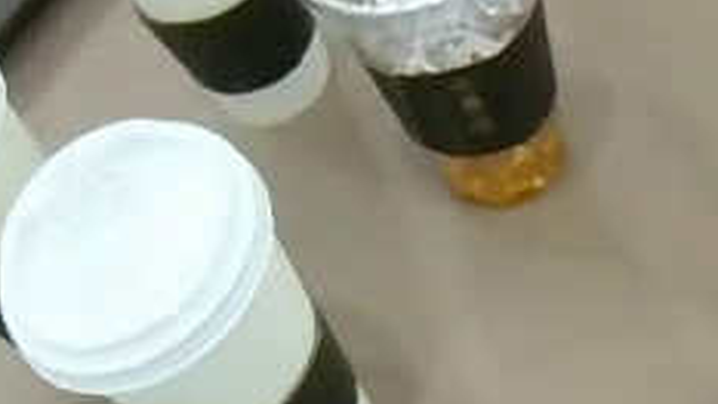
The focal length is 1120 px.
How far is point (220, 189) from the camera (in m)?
0.319
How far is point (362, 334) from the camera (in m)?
0.480
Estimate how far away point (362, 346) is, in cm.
47.7
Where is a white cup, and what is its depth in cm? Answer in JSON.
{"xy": [152, 297], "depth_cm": 30.8}
